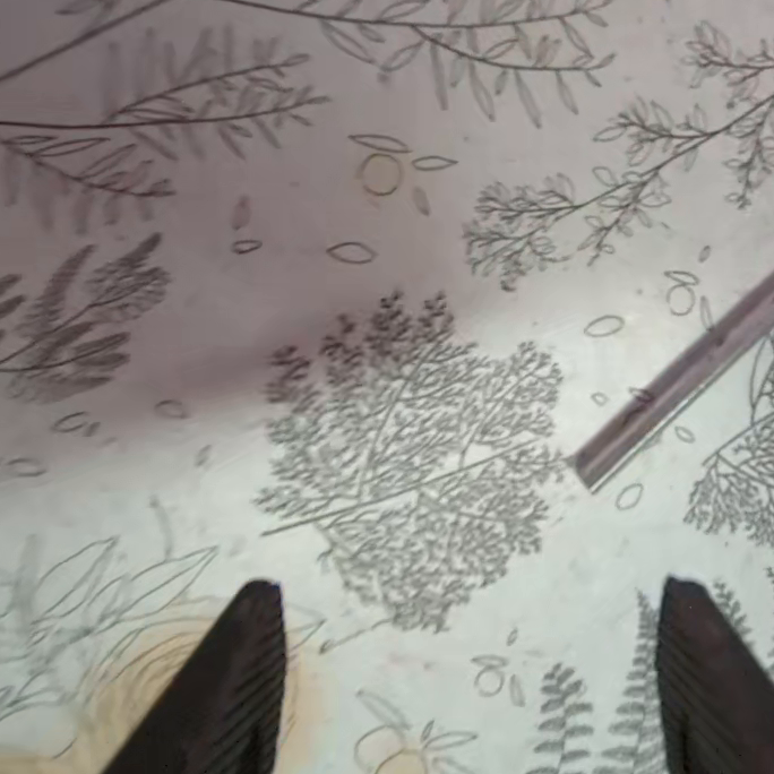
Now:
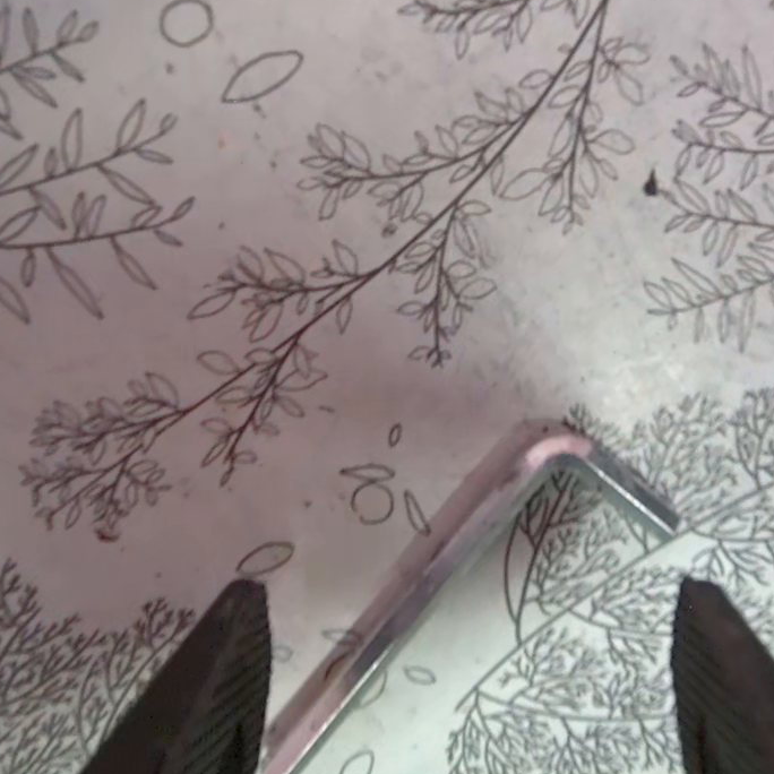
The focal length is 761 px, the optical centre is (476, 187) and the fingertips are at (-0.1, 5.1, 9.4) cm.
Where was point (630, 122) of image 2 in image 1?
out of view
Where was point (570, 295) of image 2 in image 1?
out of view
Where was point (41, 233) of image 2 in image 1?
[514, 58]
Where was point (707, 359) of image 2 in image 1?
out of view
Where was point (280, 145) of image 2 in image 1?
[676, 29]
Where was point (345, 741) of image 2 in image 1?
[628, 473]
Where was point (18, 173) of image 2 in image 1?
[509, 12]
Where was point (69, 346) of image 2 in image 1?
[514, 144]
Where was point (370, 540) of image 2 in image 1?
[673, 327]
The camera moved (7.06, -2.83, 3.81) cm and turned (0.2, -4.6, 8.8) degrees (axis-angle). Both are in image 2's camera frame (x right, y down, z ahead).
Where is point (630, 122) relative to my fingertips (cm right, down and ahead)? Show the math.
Same point in image 1: out of view, so can't triangulate
Estimated depth ≈ 11.0 cm
Right of the camera = (x − centre x) × depth ÷ focal length = (630 − 476) × 11.0 ÷ 761 = 2.2 cm
Down from the camera = (y − centre y) × depth ÷ focal length = (122 − 187) × 11.0 ÷ 761 = -0.9 cm
Offset = (right, down, depth) − fingertips = (2.2, -0.9, 11.0) − (-0.1, 5.1, 9.4) = (2.3, -6.0, 1.6) cm
Would the fingertips close on that exact spot? no
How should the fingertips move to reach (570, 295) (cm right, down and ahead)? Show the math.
Same point in image 1: out of view, so can't triangulate
Estimated depth ≈ 11.1 cm
Right of the camera = (x − centre x) × depth ÷ focal length = (570 − 476) × 11.1 ÷ 761 = 1.4 cm
Down from the camera = (y − centre y) × depth ÷ focal length = (295 − 187) × 11.1 ÷ 761 = 1.6 cm
Offset = (right, down, depth) − fingertips = (1.4, 1.6, 11.1) − (-0.1, 5.1, 9.4) = (1.5, -3.5, 1.7) cm
Would the fingertips close on that exact spot? no
